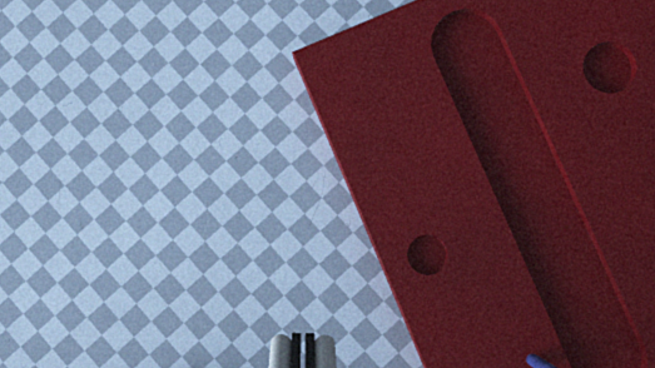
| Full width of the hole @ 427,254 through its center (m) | 0.014 |
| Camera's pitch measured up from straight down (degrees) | 4 |
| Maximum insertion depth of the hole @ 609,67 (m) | 0.004 |
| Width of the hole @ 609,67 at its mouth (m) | 0.018 |
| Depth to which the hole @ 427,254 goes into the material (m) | 0.003 |
